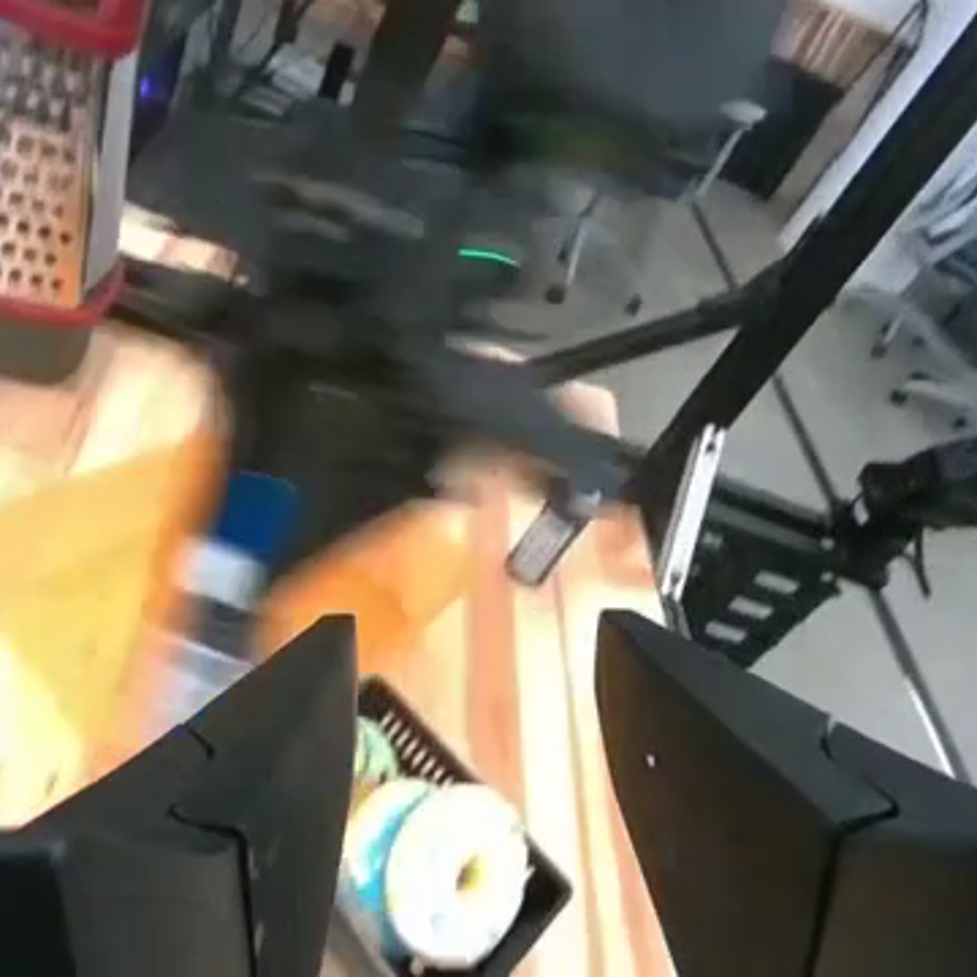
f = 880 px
What is the distance that the fingertips are from the white frosted donut at (460, 853)?
A. 13.3 inches
B. 6.6 inches
C. 3.3 inches

A

